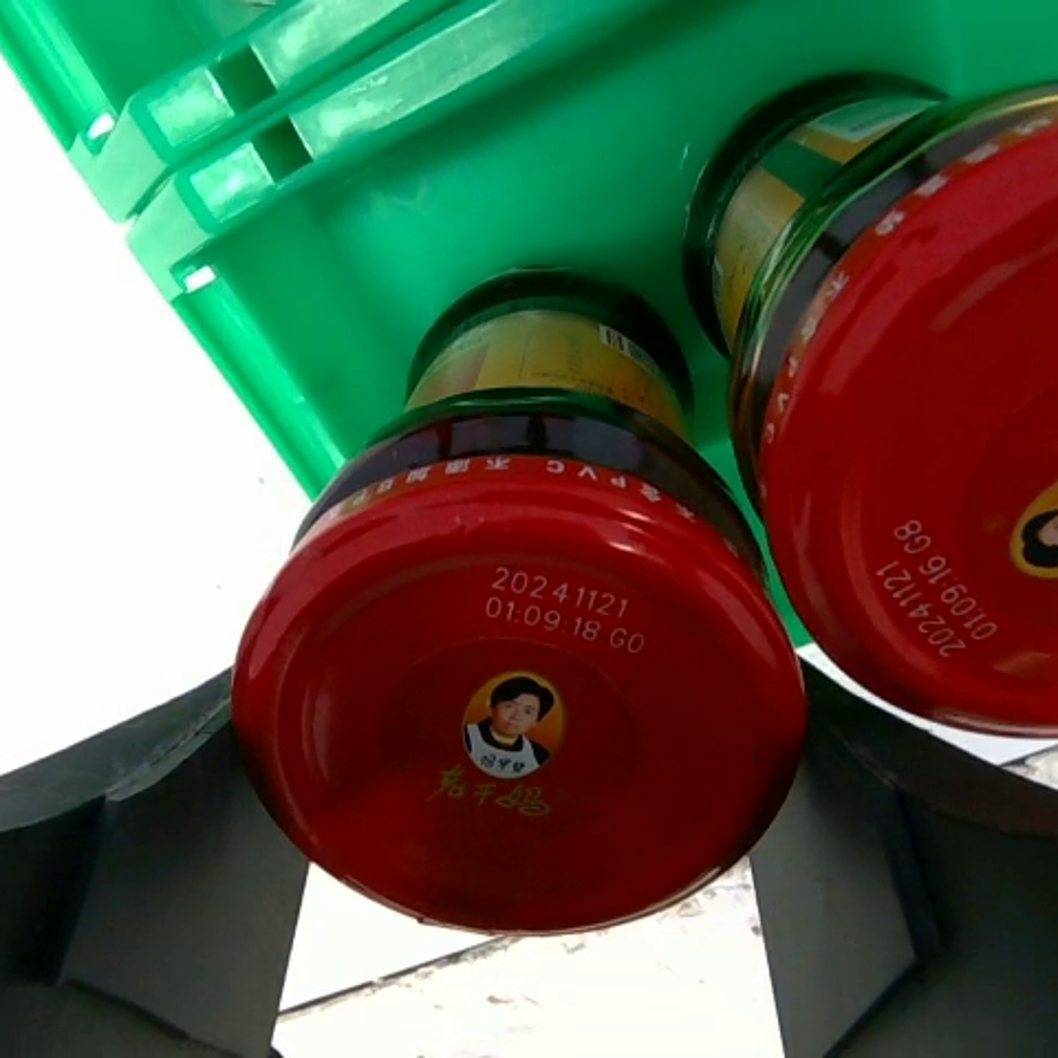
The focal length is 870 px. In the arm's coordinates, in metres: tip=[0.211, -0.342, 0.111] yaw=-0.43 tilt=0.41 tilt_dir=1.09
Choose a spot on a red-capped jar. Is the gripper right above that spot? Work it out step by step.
Red-capped jar: at (516, 684)
Going straight down, the gripper lands at: (535, 641)
Offset right in the image ≈ -0.001 m
Offset up in the image ≈ 0.026 m, ignoring height (the point only appears below the landing spot because of the viewpoint)
Image right, in the arm's axes = (cos(yaw), sin(yaw)) = (cos(-0.43), sin(-0.43)) = (0.909, -0.417)
Image up, in the arm's axes = (-sin(yaw), cos(yaw)) = (0.417, 0.909)
Move = offset right * image right + offset up * image up = -0.001 * (0.909, -0.417) + 0.026 * (0.417, 0.909) = (0.010, 0.024) m
Target = tip + move = (0.211, -0.342) + (0.010, 0.024) = (0.221, -0.318) m
Distance to move = sqrt(0.010^2 + 0.024^2) = 0.026 m
Lined up (within 0.02 m)? 0.026 >= 0.02, so no
